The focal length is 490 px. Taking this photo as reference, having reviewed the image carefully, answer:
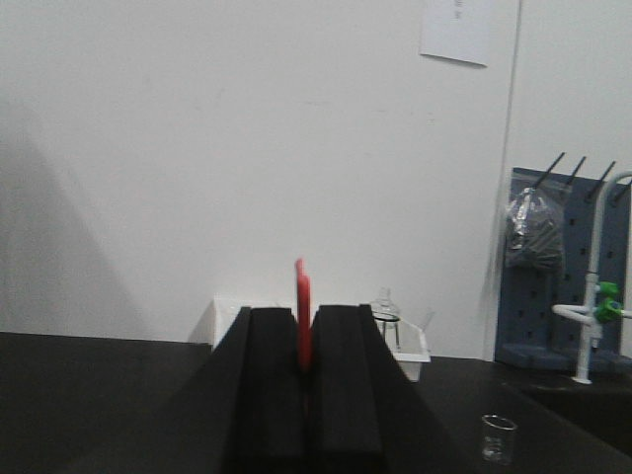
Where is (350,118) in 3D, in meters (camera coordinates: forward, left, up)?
(1.263, -0.122, 0.256)

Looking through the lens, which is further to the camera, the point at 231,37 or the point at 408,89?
the point at 408,89

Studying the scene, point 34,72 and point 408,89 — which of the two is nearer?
point 34,72

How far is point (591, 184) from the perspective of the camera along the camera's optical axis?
1.41m

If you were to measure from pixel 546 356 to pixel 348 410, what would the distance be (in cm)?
141.7

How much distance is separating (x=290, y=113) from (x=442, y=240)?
0.54 metres

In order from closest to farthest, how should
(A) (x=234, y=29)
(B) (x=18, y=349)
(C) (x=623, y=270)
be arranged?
1. (B) (x=18, y=349)
2. (A) (x=234, y=29)
3. (C) (x=623, y=270)

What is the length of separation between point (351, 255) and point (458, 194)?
1.149ft

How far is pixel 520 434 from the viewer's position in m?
0.89

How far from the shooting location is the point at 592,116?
143.7 cm

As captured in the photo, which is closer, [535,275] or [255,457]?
[255,457]

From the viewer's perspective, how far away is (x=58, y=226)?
43.60 inches

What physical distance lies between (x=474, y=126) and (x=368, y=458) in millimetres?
1388

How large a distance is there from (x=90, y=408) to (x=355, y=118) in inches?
34.54

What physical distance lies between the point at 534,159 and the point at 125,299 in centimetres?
115.7

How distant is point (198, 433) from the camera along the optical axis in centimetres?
7.4

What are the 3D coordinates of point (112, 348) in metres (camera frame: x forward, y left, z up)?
(1.073, 0.416, -0.287)

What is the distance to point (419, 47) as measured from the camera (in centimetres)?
130.2

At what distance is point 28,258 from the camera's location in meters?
1.09

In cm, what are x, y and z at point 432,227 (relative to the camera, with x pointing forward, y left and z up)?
(132.7, -35.0, -3.0)

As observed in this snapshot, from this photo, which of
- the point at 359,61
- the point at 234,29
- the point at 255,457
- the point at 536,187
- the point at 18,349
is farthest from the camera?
the point at 536,187

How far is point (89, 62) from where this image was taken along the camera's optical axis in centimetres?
111.1

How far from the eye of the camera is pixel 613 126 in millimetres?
1455
